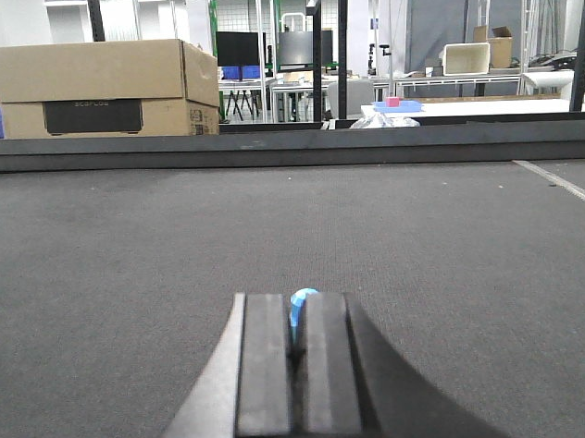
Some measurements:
<question>Report the depth value at the surface at (204, 241).</question>
<answer>62.0 centimetres</answer>
<question>Tell me the distance between the surface at (210, 78) and the surface at (272, 386).</question>
<answer>116.2 centimetres</answer>
<question>What distance is the surface at (272, 386) from the camera at?</question>
<answer>8.5 centimetres</answer>
<question>Please estimate how far the surface at (330, 372) lies from the surface at (157, 176).</question>
<answer>94.6 centimetres</answer>
<question>Please estimate how far the surface at (44, 293) lies from the surface at (204, 241).</question>
<answer>19.5 centimetres</answer>
<question>Let me know the depth of the surface at (210, 78).</question>
<answer>116.0 centimetres</answer>
<question>Compute the depth of the surface at (44, 293) in camera coordinates.</question>
<answer>50.7 centimetres</answer>
